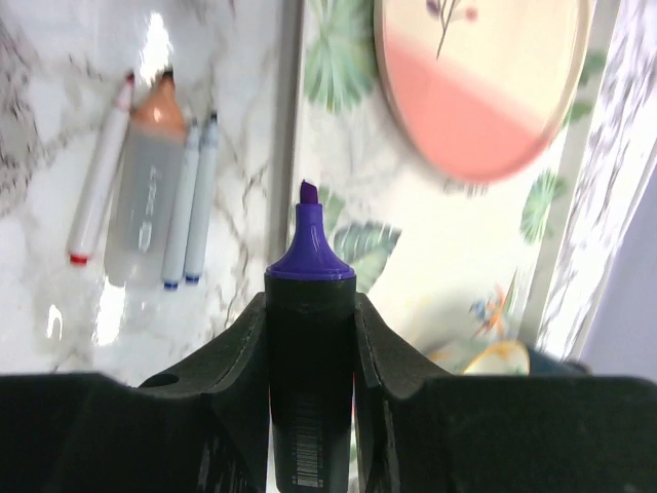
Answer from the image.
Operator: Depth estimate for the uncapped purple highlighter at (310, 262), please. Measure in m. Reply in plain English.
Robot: I'd estimate 0.115 meters.
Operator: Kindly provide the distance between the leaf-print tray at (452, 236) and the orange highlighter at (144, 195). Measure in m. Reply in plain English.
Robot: 0.226 meters or so.
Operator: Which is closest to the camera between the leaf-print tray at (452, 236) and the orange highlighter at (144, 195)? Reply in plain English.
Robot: The orange highlighter.
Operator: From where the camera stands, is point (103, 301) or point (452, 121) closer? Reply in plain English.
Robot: The nearer one is point (103, 301).
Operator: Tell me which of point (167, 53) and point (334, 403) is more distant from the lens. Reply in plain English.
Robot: Point (167, 53) is farther.
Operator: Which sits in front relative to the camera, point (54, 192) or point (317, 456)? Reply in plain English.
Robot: Point (317, 456) is closest.
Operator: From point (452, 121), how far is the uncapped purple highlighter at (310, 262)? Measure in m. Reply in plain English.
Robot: Around 0.198 meters, point to point.
